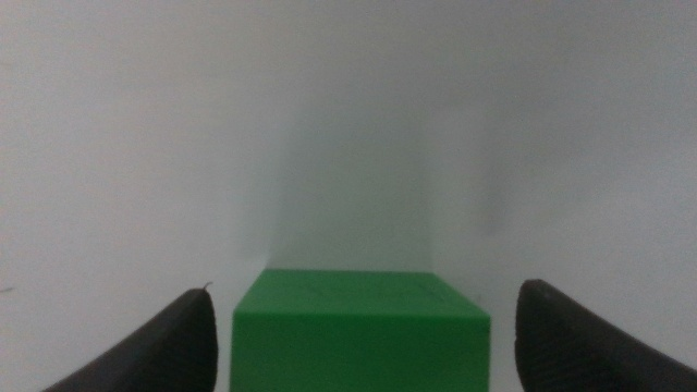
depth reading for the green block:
10.5 cm
